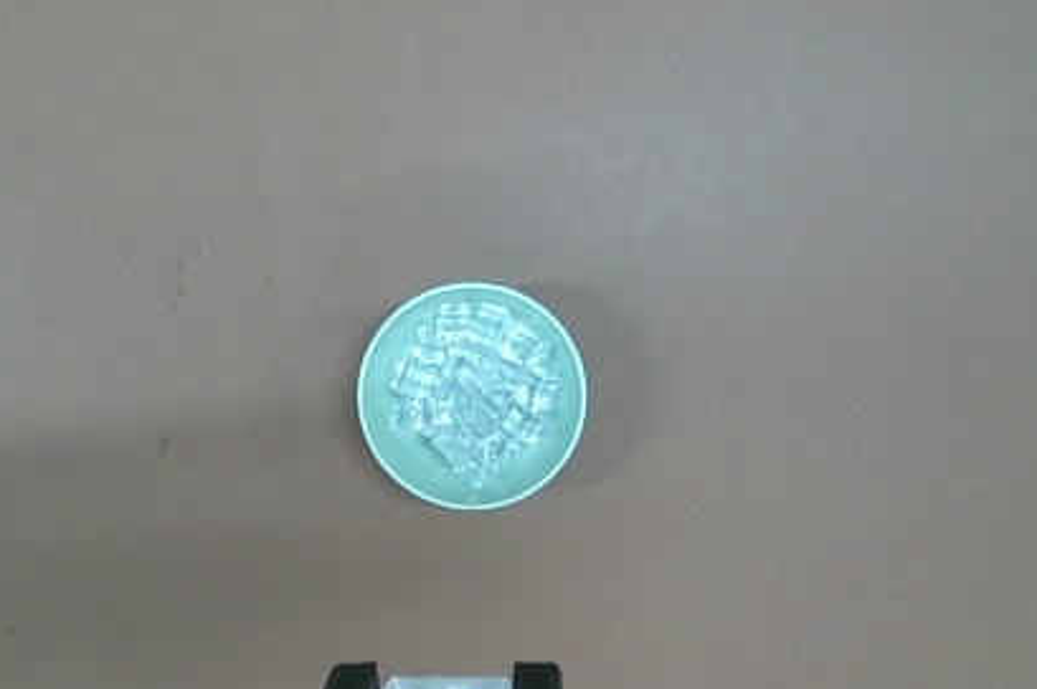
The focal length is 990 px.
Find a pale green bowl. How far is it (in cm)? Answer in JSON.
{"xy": [414, 464], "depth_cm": 59.5}
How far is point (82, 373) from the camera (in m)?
0.626
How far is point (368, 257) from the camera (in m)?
0.617
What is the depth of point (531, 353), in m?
0.591
